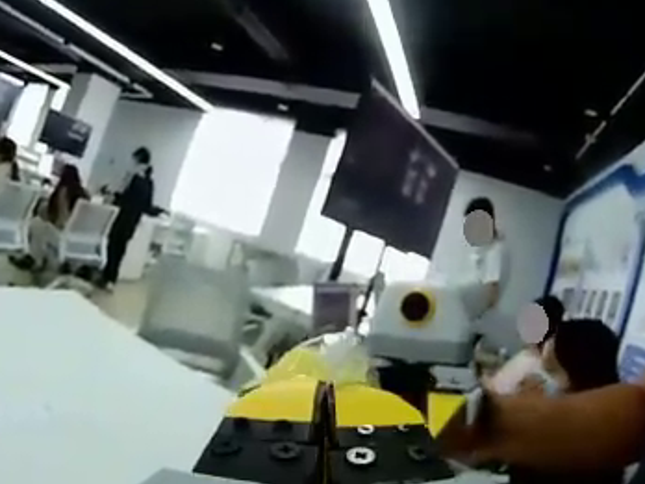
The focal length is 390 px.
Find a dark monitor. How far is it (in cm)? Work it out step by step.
Pixel: (393, 177)
Edge pixels: (374, 235), (414, 121)
Apparent size = sqrt((414 - 374)^2 + (235 - 121)^2) = 121 px
Real size ≈ 33.2 cm
Distance from the camera = focal length * real size / apparent size = 390 * 33.2 / 121 = 107.0 cm
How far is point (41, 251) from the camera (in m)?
2.648
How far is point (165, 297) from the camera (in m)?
1.543
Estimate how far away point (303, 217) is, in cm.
508.8
